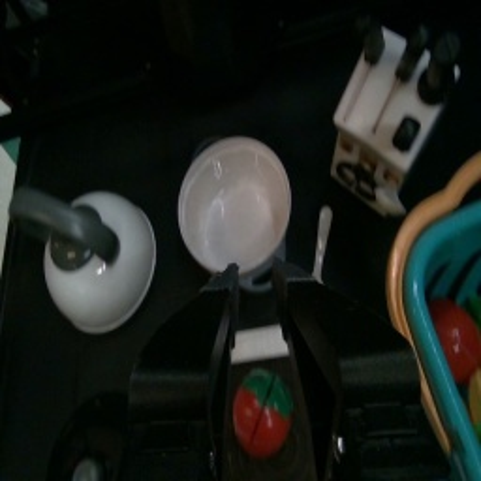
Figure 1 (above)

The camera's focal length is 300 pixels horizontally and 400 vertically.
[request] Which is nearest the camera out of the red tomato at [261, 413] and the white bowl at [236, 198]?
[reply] The red tomato.
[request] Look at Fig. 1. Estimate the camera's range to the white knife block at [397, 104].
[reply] 24.2cm.
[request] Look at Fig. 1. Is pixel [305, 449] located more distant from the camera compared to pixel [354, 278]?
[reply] Nope.
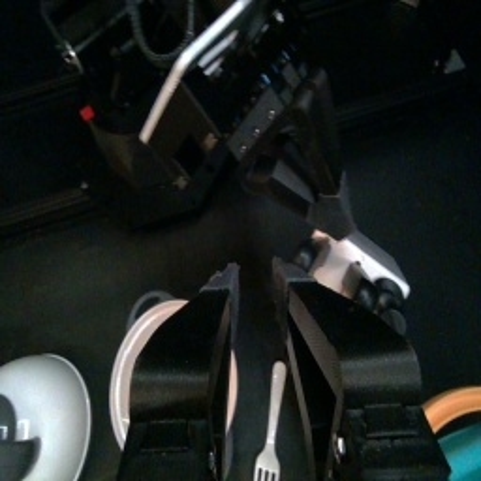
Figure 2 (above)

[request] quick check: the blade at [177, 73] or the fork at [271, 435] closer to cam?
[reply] The blade.
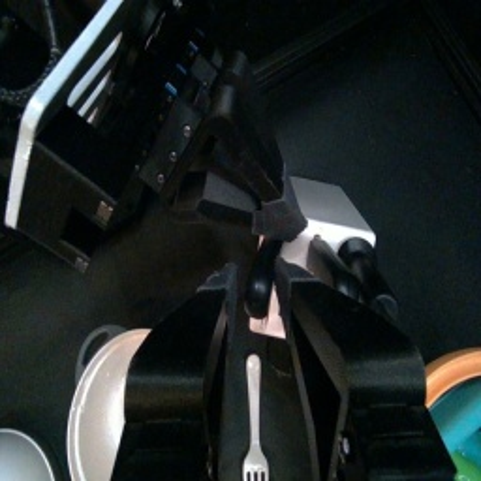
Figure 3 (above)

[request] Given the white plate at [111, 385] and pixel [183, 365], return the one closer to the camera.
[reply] Pixel [183, 365].
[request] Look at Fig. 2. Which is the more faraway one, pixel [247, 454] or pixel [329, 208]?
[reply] Pixel [247, 454].
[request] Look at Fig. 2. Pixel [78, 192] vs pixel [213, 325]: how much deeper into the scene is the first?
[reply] 30.9cm.
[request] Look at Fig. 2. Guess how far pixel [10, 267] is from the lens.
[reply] 38.1cm.
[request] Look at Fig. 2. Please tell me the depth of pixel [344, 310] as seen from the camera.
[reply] 9.2cm.
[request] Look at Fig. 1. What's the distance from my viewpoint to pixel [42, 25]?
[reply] 51.8cm.
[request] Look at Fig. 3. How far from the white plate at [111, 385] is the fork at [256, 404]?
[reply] 14.0cm.
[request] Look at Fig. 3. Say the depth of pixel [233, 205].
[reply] 15.3cm.
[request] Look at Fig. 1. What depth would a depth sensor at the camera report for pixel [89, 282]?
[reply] 30.1cm.
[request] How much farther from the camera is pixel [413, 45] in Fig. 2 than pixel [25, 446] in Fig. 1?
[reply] 16.9cm.
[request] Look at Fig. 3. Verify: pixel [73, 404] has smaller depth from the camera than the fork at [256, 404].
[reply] Yep.
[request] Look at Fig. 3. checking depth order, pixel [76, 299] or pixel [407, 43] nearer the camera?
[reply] Pixel [76, 299].
